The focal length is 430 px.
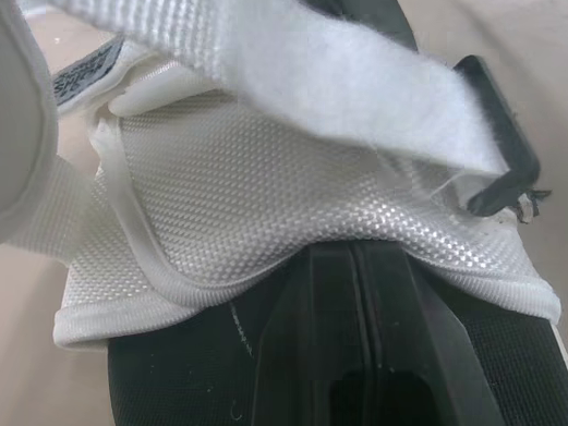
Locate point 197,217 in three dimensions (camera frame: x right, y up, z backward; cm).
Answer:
(-1.8, -0.1, -9.3)

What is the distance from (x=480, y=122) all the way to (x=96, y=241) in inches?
3.66

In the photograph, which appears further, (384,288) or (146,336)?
(146,336)

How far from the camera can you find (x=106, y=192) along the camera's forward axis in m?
0.116

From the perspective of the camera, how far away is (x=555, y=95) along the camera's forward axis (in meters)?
0.164

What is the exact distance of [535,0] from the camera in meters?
0.229

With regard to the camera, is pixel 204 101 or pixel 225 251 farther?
pixel 204 101

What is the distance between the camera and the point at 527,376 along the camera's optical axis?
7.5 centimetres

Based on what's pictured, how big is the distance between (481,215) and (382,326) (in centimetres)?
3.4

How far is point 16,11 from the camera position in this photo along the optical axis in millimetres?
87

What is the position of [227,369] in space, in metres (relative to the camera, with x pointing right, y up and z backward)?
(-0.011, -0.032, -0.086)

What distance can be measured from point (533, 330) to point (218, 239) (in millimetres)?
64

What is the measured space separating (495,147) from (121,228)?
0.086 meters

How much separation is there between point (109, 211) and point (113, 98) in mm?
40

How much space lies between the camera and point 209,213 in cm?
9.2

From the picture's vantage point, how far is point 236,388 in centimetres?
8.4

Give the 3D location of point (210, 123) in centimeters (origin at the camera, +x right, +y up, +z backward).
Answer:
(-1.8, 2.2, -10.7)

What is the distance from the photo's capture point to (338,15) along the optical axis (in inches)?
2.71

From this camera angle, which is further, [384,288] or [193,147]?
[193,147]

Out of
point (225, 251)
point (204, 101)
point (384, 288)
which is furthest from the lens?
point (204, 101)

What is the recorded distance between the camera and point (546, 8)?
0.719 ft

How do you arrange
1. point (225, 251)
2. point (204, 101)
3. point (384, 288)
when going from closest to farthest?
point (384, 288) → point (225, 251) → point (204, 101)

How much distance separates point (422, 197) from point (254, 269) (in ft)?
0.112
